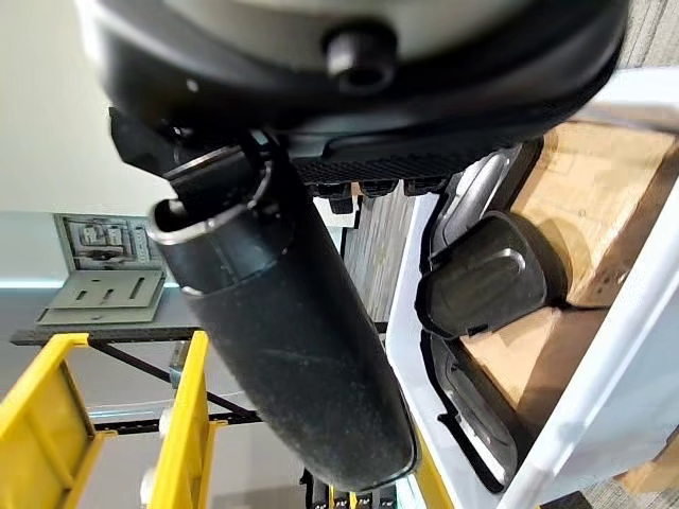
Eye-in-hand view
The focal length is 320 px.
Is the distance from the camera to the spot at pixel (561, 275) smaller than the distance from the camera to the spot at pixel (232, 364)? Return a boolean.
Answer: False
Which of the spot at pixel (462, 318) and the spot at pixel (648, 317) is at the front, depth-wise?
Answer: The spot at pixel (648, 317)
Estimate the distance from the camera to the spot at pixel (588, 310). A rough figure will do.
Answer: 37 cm
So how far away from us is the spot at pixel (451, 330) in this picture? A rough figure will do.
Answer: 51 cm
